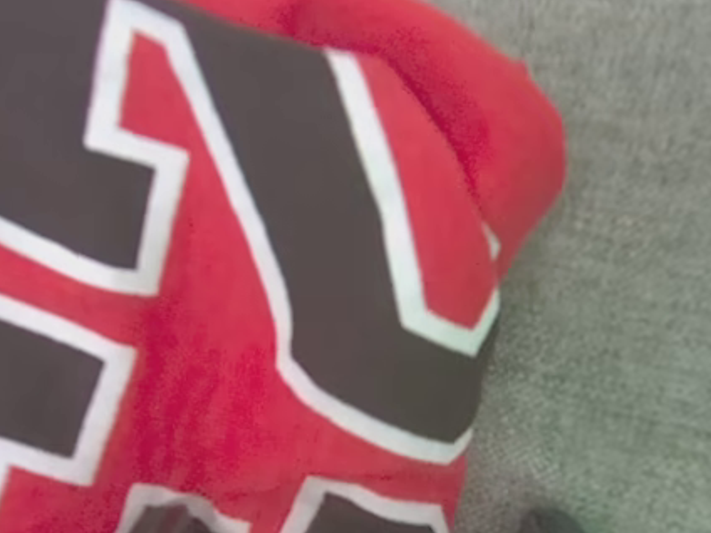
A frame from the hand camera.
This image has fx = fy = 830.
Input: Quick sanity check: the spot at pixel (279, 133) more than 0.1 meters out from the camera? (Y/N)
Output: N
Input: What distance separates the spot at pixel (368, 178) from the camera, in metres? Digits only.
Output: 0.082
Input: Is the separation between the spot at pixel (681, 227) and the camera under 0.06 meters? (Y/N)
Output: N
